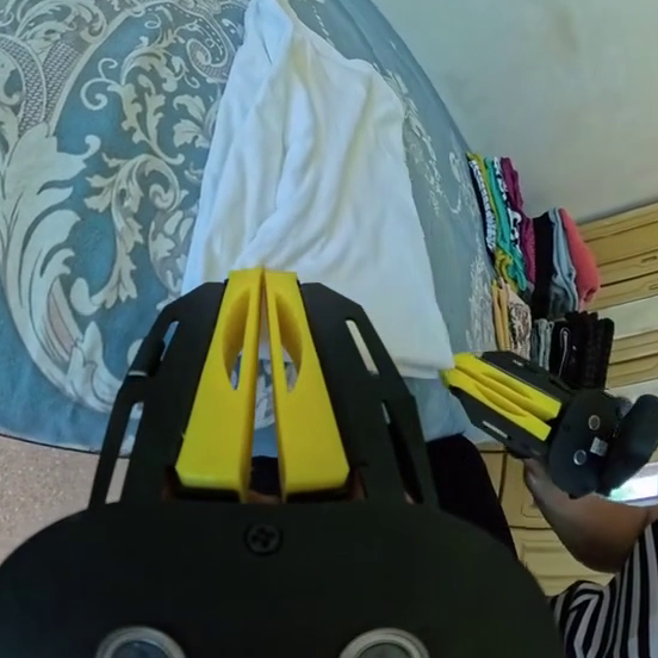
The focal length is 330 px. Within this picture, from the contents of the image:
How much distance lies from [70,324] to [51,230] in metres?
0.044

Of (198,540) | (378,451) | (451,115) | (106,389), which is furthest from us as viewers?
(451,115)

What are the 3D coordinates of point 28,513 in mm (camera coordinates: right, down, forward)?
(-511, 364, 389)

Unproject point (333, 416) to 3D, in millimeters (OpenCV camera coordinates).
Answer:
(1, 20, 78)

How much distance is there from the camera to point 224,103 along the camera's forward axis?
0.198 m

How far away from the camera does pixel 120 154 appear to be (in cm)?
13.4

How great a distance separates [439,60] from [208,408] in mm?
1111

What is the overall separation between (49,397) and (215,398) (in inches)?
3.92

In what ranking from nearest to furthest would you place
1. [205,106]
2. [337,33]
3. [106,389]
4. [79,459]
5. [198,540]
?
[198,540] < [106,389] < [205,106] < [337,33] < [79,459]

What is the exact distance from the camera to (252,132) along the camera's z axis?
20.3cm

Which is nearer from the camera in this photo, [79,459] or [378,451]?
[378,451]

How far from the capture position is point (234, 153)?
19.3 centimetres

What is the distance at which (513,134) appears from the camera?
101.0cm

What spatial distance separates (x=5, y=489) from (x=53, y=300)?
586 mm

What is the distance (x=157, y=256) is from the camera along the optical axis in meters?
0.152

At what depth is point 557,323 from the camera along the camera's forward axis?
1.107 metres

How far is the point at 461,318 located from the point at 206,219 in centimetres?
51.3

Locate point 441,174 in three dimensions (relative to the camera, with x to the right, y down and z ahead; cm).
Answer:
(25.7, -32.3, 66.4)

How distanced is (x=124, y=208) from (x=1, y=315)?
3.12 inches

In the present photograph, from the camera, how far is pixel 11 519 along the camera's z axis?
1.179ft

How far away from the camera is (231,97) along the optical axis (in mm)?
201

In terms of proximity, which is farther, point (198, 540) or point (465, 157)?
point (465, 157)

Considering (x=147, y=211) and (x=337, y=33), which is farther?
(x=337, y=33)
